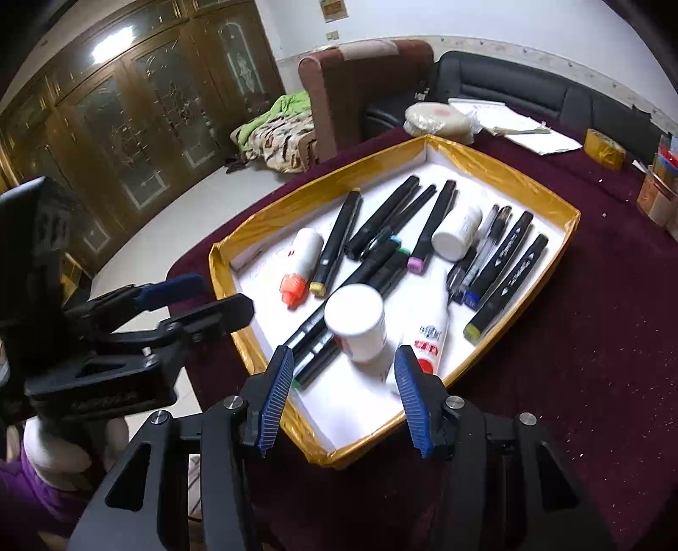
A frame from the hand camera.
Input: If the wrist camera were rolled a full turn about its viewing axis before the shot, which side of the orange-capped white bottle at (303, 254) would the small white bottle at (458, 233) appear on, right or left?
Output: Right.
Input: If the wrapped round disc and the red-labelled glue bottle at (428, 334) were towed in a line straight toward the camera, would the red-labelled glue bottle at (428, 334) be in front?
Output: Yes.
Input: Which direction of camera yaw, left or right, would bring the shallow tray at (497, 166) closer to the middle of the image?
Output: Right.
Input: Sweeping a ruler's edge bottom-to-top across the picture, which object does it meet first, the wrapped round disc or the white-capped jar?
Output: The white-capped jar.
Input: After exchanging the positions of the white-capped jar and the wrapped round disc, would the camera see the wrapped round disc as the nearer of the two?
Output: Yes.
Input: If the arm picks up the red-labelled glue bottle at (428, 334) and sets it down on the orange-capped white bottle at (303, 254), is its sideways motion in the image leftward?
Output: Yes.
